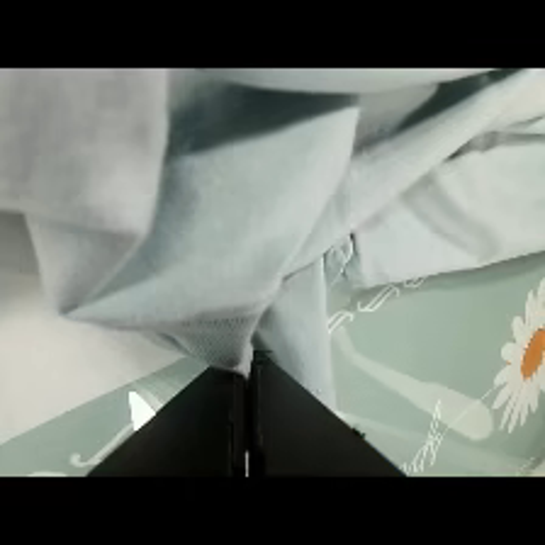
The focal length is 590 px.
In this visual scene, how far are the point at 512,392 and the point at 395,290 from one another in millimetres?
195

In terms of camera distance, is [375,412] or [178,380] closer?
[178,380]

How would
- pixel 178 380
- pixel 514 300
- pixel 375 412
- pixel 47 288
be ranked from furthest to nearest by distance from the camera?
1. pixel 514 300
2. pixel 375 412
3. pixel 178 380
4. pixel 47 288

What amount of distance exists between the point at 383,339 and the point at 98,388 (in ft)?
0.50

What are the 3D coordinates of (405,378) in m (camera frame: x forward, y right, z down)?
(0.309, 0.080, 0.051)

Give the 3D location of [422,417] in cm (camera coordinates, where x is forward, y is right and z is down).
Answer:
(33.3, 9.6, 7.7)

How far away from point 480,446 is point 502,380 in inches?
1.89

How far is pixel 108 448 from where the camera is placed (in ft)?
0.62

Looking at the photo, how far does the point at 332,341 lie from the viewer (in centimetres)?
25.6

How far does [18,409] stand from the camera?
0.542 ft

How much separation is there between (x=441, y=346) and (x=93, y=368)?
0.21m

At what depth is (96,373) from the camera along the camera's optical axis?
179 millimetres

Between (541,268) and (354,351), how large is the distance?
0.655 ft

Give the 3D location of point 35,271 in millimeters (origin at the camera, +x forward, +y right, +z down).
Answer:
(158, -59, -3)

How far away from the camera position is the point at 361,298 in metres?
0.26

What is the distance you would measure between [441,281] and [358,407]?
0.08 m

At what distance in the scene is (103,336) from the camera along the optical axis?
178mm

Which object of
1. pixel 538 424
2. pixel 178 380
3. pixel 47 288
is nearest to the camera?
pixel 47 288

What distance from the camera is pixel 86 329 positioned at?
0.568 ft

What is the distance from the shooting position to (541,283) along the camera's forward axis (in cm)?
40.3

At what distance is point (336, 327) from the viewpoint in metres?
0.26

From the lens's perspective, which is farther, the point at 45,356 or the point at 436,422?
the point at 436,422

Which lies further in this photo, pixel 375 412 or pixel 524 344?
pixel 524 344
